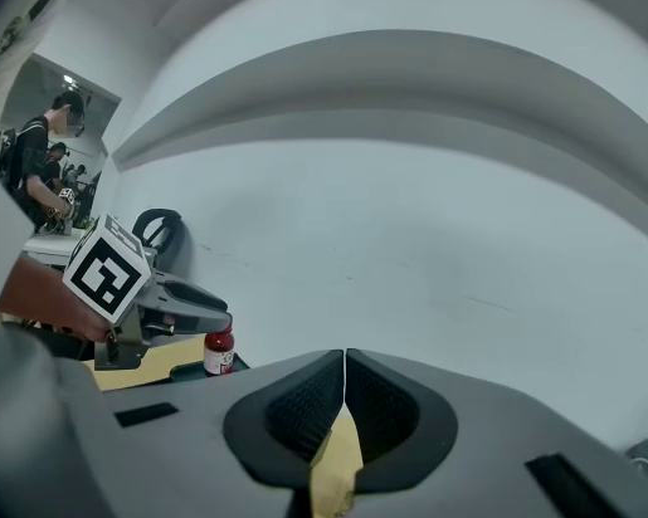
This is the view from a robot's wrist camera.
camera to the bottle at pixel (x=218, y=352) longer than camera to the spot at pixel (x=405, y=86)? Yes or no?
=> No.
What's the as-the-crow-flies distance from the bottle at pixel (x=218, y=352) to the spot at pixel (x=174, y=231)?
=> 57.5 cm.
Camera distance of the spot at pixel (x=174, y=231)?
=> 59.5 cm.
